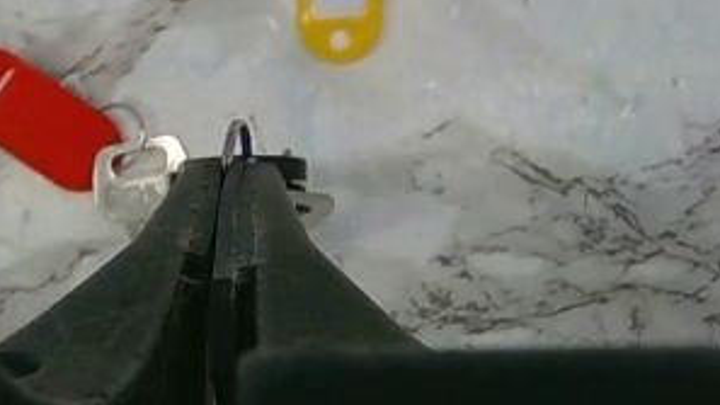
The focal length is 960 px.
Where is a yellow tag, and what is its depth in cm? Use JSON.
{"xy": [340, 8], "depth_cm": 24.9}
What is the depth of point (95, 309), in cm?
8.7
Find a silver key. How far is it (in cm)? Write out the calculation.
Pixel: (129, 192)
Edges: (108, 213), (154, 136)
Size in pixels = √((154 - 108)² + (213 - 136)²) = 90 px
Physical size ≈ 2.3 cm
Depth = focal length · physical size / size in pixels = 960 · 2.3 / 90 = 24.5 cm
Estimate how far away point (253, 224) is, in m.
0.112
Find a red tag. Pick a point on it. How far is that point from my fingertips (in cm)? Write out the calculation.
Where the fingertips would meet: pixel (227, 180), depth ≈ 14.9 cm
Red tag: pixel (6, 100), depth ≈ 24.2 cm
Forward = object depth - fingertip depth = 24.2 - 14.9 = 9.3 cm
Right of the fingertips ≈ -6.0 cm
Down from the fingertips ≈ -0.9 cm
Total distance = √(forward² + right² + down²) = √(9.3² + (-6.0)² + (-0.9)²) = 11.1 cm
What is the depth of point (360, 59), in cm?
24.7
